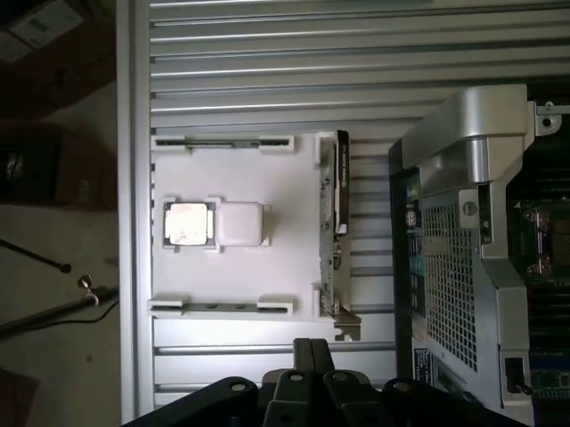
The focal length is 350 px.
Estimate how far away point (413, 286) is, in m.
0.34
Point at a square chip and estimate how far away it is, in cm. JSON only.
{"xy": [189, 222], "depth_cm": 35.8}
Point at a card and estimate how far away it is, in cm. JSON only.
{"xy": [334, 222], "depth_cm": 29.3}
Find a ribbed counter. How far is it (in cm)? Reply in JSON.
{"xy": [267, 62], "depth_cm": 38.5}
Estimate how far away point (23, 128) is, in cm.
100.1
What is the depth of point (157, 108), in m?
0.39
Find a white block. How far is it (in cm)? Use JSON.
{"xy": [242, 224], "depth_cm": 22.5}
